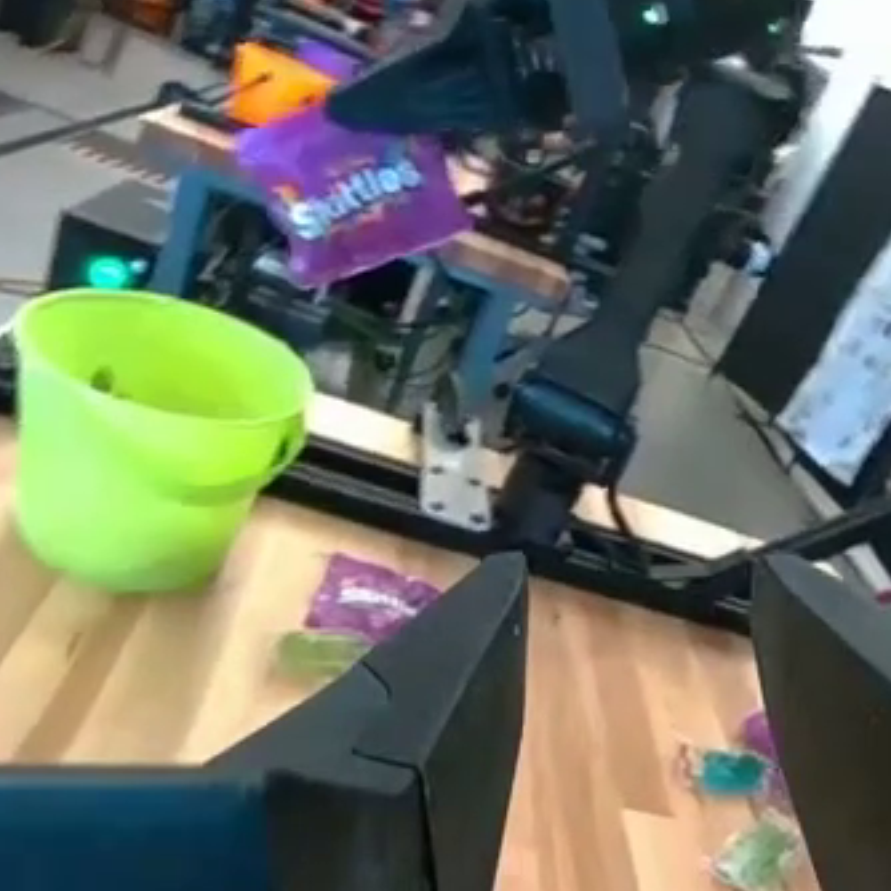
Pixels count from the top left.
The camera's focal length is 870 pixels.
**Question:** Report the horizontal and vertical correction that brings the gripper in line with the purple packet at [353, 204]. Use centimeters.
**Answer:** 10.6 cm left and 2.6 cm up in the end effector's frame.

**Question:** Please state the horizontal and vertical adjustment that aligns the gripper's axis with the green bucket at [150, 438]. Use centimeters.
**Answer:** In the gripper frame, pointing the fingers straight at the green bucket at [150, 438] calls for a shift of 20.6 cm left and 7.8 cm down.

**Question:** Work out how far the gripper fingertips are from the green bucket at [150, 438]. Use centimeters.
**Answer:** 35.5 cm from the fingertips.

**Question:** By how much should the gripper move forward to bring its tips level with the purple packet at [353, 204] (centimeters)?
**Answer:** The purple packet at [353, 204]: 29.1 cm.

